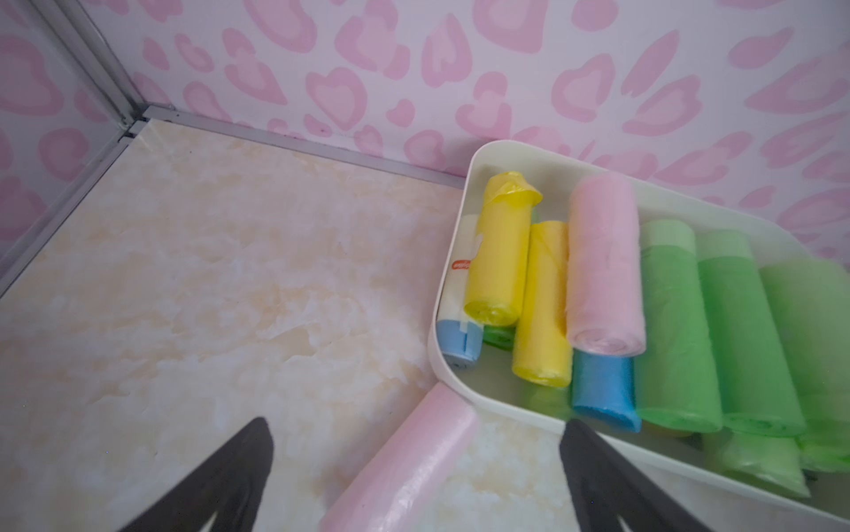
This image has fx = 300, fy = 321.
> The pink roll at column 382, row 503 is the target. How far do I shift sideways and vertically to align?
[A] right 2.2 centimeters / down 13.4 centimeters
[B] left 2.2 centimeters / up 13.4 centimeters
[C] left 2.2 centimeters / down 13.4 centimeters
[D] right 2.2 centimeters / up 13.4 centimeters
C
> Determine the axial distance between the fingertips and the yellow roll at column 497, row 267.
[A] 15.3 centimeters
[B] 4.4 centimeters
[C] 8.2 centimeters
A
> How far off is the pink roll at column 382, row 503 from whoever took this picture?
[A] 11.1 centimeters
[B] 19.8 centimeters
B
> Test item: indicate whether the yellow roll at column 497, row 267 is located left or right of the gripper.
[A] right
[B] left
A
